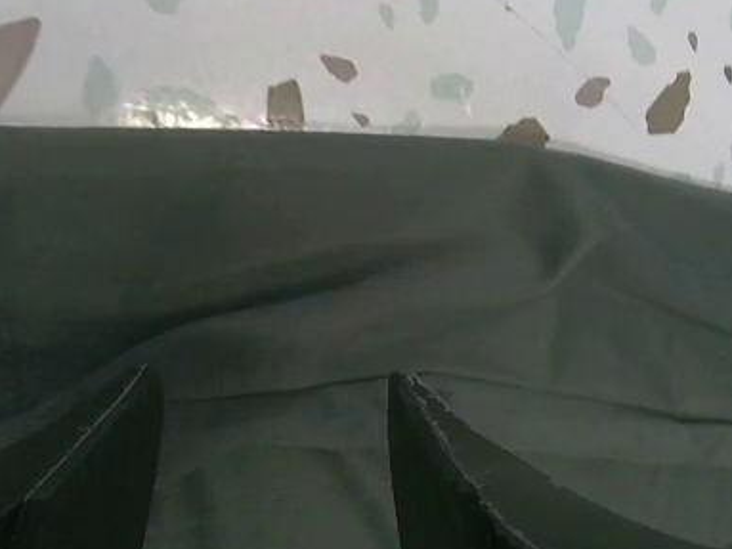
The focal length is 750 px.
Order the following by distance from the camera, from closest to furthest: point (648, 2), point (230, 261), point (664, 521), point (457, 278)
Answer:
point (230, 261)
point (457, 278)
point (648, 2)
point (664, 521)

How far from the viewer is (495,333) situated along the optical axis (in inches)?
9.53

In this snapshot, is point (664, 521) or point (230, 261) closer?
point (230, 261)

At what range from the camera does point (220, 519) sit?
0.710 feet

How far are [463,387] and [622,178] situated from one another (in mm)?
83

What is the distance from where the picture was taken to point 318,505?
0.23 metres

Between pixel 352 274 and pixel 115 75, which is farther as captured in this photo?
pixel 352 274

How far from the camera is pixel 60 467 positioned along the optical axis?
90 mm

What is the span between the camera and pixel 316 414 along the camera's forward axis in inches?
8.66

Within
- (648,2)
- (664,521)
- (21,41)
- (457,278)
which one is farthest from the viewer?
(664,521)

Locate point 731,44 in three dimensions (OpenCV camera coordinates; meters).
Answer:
(0.126, -0.079, 0.263)

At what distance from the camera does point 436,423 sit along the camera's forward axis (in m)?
0.11

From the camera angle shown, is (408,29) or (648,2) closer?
(408,29)

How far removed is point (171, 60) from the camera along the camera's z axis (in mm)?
193

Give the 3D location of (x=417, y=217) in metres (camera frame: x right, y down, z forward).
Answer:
(0.015, -0.017, 0.219)

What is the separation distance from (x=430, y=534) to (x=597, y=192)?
16.3cm

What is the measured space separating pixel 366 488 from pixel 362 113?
11.4 centimetres

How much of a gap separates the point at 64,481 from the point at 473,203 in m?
0.16

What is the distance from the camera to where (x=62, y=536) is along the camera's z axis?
0.279ft

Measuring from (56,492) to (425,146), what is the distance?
0.518ft

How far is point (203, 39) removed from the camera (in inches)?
7.68

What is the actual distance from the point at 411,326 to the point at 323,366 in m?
0.03

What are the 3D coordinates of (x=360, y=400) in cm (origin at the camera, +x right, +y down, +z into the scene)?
(-0.2, 3.8, 22.4)
